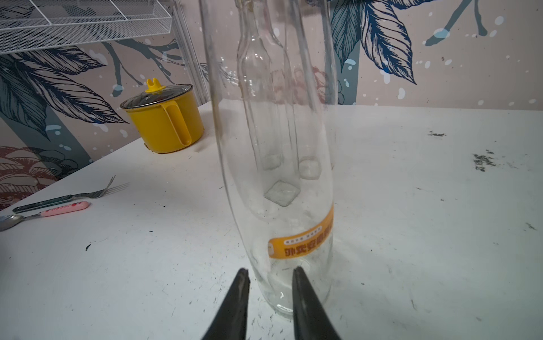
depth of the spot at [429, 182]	29 cm
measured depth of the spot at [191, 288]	22 cm
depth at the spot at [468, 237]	22 cm
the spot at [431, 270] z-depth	20 cm
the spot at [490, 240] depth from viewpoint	21 cm
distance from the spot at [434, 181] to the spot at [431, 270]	15 cm
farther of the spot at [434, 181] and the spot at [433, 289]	the spot at [434, 181]
